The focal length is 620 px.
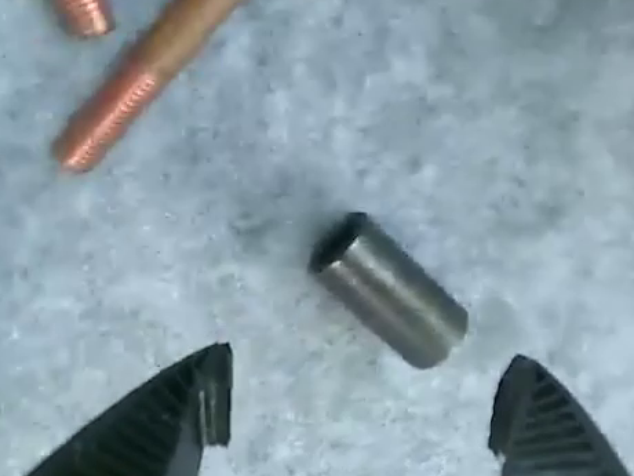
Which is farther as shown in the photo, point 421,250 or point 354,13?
point 421,250

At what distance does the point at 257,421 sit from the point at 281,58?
0.320ft

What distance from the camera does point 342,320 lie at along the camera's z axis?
0.16 meters

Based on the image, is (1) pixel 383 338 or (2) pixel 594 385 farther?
(2) pixel 594 385

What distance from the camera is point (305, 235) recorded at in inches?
5.82

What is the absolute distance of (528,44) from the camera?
136 millimetres

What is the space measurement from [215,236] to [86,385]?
0.169 ft

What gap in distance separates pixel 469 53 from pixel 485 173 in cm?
2.9

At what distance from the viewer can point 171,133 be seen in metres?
0.13

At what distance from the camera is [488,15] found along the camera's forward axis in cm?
13.1

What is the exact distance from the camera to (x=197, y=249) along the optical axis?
145 mm

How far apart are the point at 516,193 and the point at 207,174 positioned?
7.3 centimetres

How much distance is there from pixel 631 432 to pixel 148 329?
14.6 centimetres

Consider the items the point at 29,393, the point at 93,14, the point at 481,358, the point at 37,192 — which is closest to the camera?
the point at 93,14

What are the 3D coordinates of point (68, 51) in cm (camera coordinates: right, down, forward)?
(-4.9, -3.7, 12.0)

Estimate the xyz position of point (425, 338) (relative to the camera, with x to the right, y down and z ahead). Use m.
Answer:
(0.025, 0.024, 0.152)

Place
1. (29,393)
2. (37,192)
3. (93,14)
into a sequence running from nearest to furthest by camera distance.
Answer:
(93,14) → (37,192) → (29,393)

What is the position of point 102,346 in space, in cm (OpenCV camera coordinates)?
(-5.2, 2.6, 15.2)

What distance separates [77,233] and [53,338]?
2.8cm

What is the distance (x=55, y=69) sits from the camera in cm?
12.1

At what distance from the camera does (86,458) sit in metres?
0.09

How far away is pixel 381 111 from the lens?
13.7 centimetres

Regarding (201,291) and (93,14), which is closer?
(93,14)
